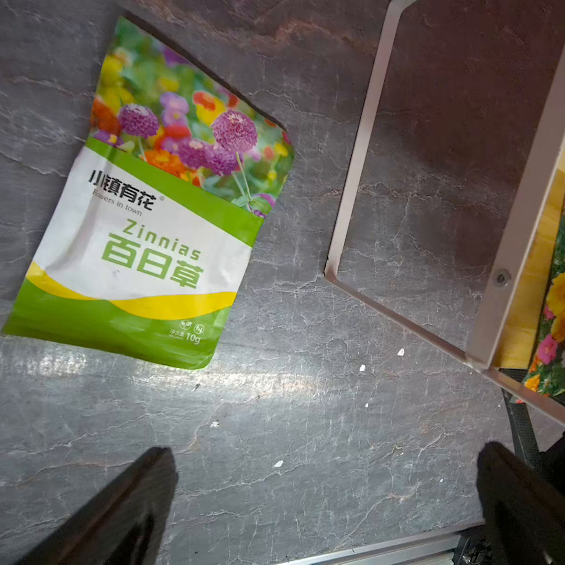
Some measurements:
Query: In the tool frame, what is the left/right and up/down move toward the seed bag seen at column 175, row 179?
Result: Left 9.3 cm, then up 5.1 cm.
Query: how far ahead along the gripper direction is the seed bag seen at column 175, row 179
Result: 14.1 cm.
